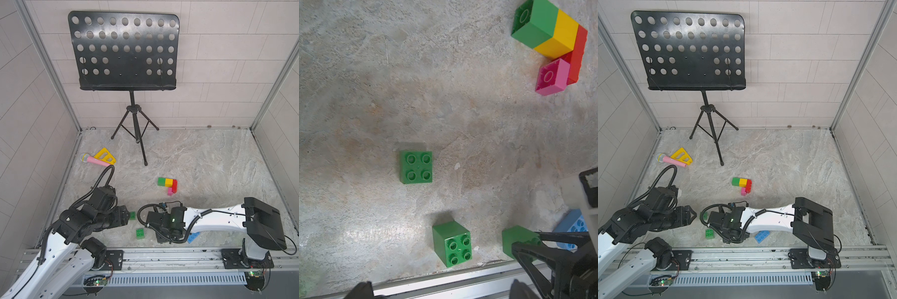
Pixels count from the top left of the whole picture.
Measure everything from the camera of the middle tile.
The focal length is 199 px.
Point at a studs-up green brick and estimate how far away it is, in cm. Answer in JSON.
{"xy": [415, 166], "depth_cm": 20.6}
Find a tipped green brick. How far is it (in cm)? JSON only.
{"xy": [452, 247], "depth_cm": 21.3}
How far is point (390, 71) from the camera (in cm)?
20.2
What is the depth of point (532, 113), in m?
0.28
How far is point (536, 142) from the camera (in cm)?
28.7
